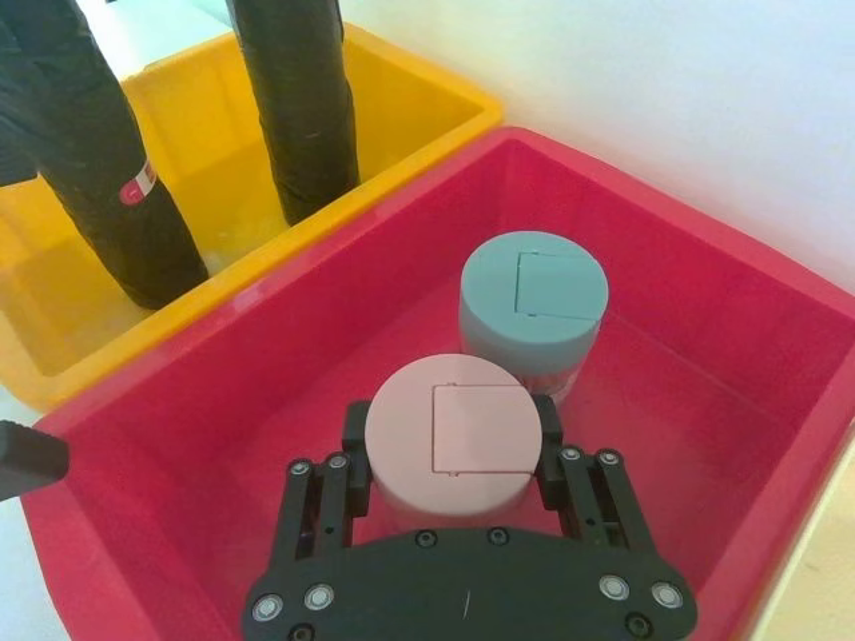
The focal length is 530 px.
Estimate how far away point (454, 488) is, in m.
0.138
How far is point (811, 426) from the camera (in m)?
0.157
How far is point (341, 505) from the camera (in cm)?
13.3
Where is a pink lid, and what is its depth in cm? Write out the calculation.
Location: (452, 430)
Opposite edges: (366, 440), (540, 440)
Span in pixels = 540 - 366 = 174 px
Actual span ≈ 4.8 cm
Distance = focal length * actual span / span in pixels = 530 * 4.8 / 174 = 14.6 cm
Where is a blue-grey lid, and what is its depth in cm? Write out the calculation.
Location: (532, 287)
Opposite edges: (461, 303), (607, 303)
Span in pixels = 607 - 461 = 146 px
Actual span ≈ 4.4 cm
Distance = focal length * actual span / span in pixels = 530 * 4.4 / 146 = 16.0 cm
